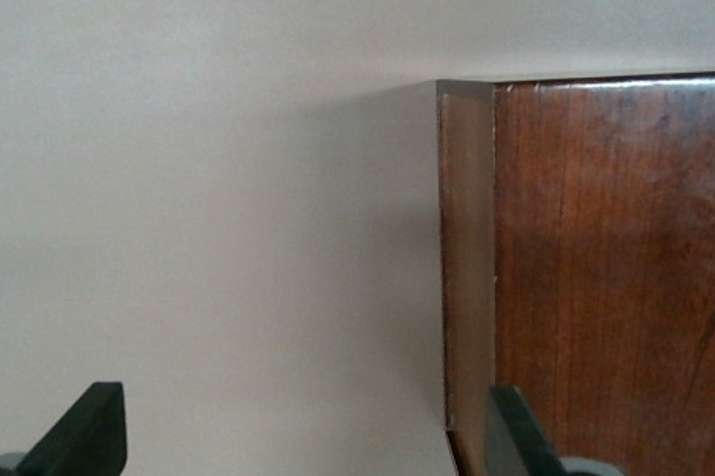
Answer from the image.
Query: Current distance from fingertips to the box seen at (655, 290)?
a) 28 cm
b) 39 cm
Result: a
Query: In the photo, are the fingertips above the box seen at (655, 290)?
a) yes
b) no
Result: b
